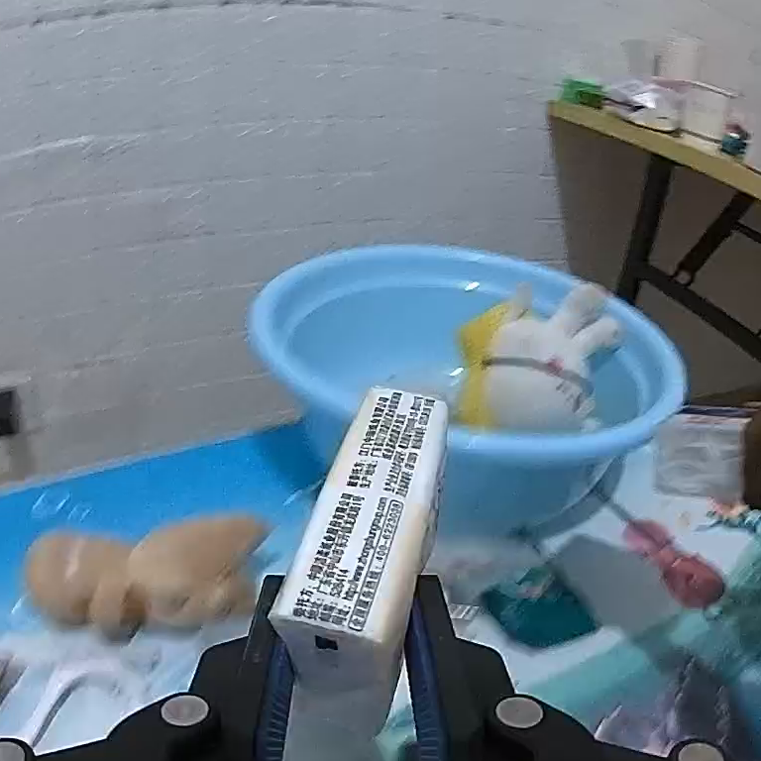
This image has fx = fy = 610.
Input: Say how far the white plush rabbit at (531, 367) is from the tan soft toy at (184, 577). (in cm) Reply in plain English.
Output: About 22 cm, straight-line.
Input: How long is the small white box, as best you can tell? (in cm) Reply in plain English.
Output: Around 7 cm, longest side.
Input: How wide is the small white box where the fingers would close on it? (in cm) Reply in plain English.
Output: Around 2 cm across.
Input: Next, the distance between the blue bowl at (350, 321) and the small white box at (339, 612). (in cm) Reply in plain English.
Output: I'd say 34 cm.
